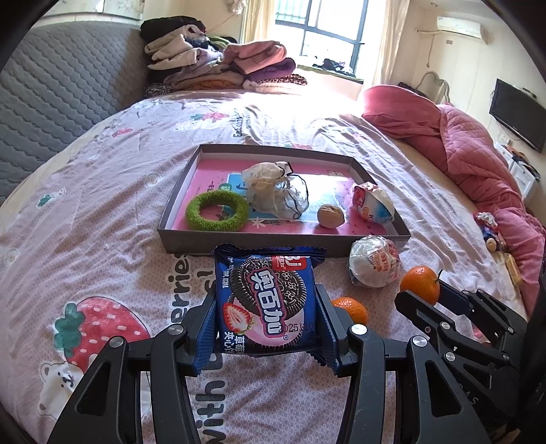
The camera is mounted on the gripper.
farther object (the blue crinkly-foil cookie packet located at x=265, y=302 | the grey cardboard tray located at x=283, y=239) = The grey cardboard tray.
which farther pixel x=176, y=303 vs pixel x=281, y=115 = Pixel x=281, y=115.
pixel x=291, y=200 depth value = 0.26 m.
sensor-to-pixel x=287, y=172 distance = 0.28 m.
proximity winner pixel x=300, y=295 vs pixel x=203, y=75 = Pixel x=300, y=295.
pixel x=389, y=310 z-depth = 0.18 m.
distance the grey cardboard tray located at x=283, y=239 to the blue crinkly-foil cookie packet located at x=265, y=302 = 0.11 m.
